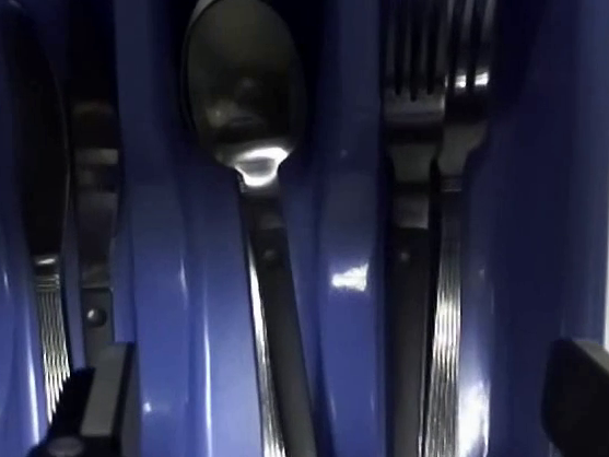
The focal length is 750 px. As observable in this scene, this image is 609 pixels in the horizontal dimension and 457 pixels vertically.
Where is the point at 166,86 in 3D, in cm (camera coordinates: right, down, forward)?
(-4.7, -4.8, 25.4)

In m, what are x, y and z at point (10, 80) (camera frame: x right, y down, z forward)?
(-0.106, -0.054, 0.262)

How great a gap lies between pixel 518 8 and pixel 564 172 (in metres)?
0.057

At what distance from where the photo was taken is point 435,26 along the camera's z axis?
0.864 feet

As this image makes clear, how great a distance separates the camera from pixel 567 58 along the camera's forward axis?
24.6 centimetres

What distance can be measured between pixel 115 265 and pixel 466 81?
0.139m

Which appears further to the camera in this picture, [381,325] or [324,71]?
[381,325]

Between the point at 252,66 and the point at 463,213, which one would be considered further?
the point at 463,213

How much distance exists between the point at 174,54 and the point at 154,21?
0.69 inches

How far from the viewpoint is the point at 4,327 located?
269 mm

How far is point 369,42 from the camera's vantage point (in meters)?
0.233

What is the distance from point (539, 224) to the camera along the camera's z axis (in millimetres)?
263

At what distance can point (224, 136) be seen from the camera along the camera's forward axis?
25.8 cm

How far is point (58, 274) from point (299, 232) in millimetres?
90

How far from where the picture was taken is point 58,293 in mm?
268

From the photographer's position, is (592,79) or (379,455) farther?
(379,455)

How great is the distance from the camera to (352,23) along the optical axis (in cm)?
23.3

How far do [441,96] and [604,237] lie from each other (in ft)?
0.231

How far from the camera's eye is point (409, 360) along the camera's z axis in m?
0.275

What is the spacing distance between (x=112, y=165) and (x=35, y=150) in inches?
1.15

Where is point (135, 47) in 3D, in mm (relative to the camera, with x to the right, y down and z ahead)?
(-54, -58, 238)
